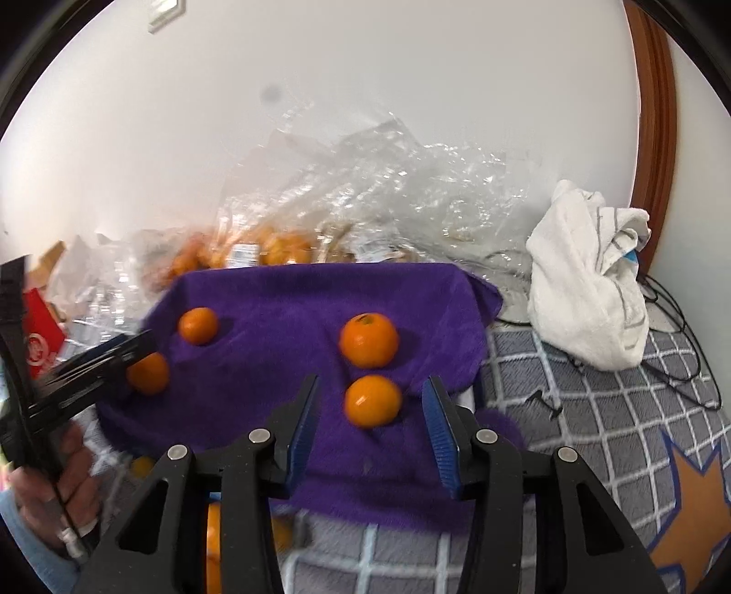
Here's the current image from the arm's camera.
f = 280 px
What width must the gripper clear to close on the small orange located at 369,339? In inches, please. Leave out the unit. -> 1.8
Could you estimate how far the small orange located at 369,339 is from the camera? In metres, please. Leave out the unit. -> 0.198
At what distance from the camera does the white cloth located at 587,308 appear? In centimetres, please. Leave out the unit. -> 16.8
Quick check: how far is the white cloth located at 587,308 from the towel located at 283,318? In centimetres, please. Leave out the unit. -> 27.1
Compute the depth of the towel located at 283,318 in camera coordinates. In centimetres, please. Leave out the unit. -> 26.8
